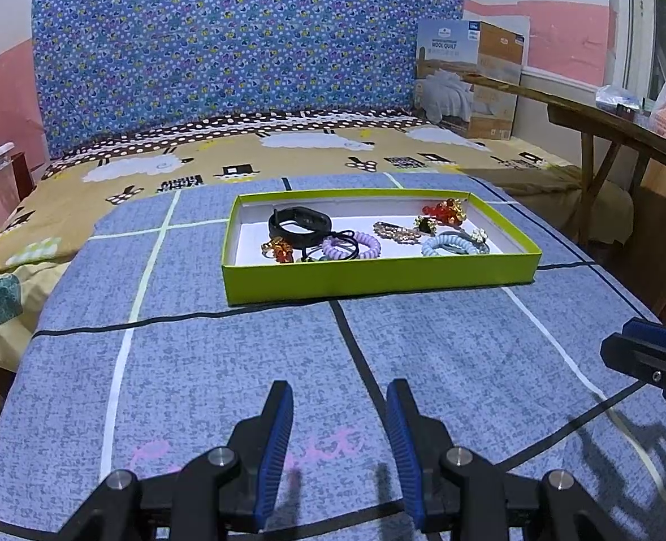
In this image, the depth of the green tray at 383,280 is roughly 0.264 m.
The distance between the lens and the bed at 456,364 is 0.211 m.
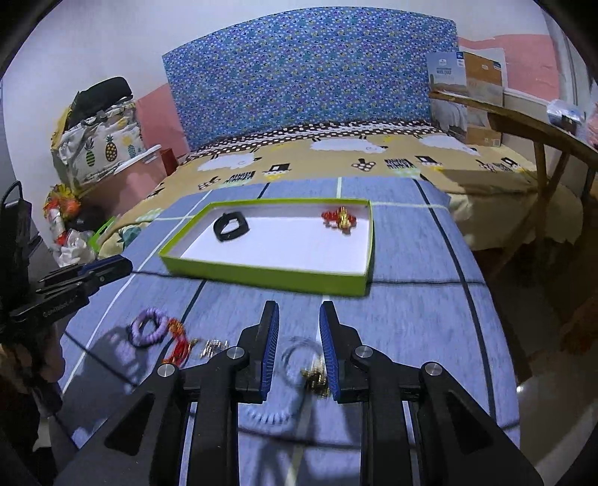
In this image, the depth of the green-rimmed white tray at 270,277 is roughly 0.240 m.
The distance between the lens and the gold charm at 317,379 is 0.155 m.
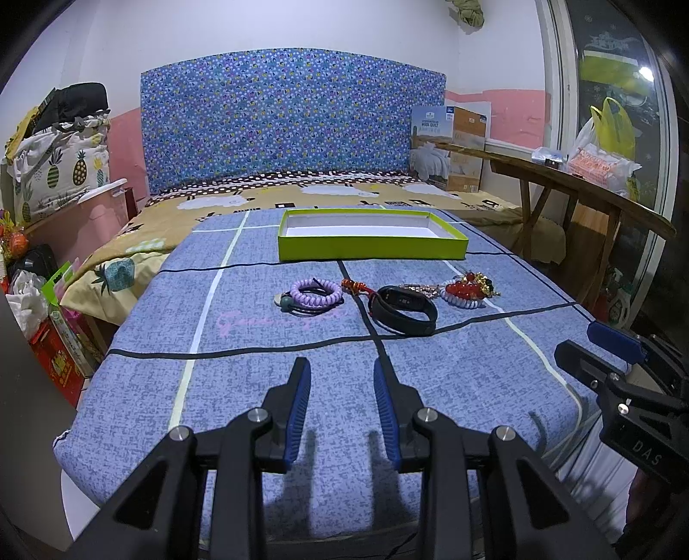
In this image, the depth of the blue cloth at 267,353 is roughly 0.202 m.
The distance between the lens and the patterned headboard at 275,125 is 1.260 m.
